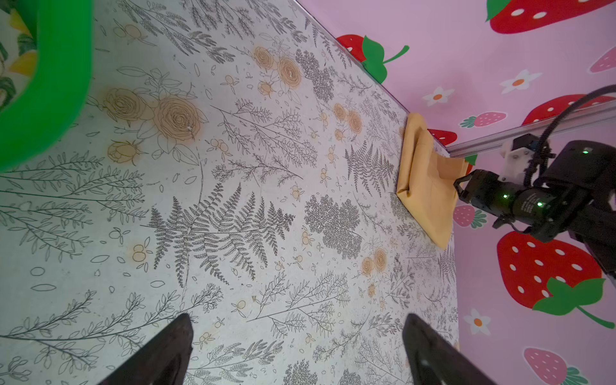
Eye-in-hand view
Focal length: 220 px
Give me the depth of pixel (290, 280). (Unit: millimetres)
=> 265 mm
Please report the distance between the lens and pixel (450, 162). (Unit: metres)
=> 0.562 m
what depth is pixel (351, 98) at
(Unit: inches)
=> 15.1 in
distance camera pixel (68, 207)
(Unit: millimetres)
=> 158 mm
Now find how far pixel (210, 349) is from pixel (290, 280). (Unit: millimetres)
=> 103 mm
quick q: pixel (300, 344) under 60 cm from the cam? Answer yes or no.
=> yes
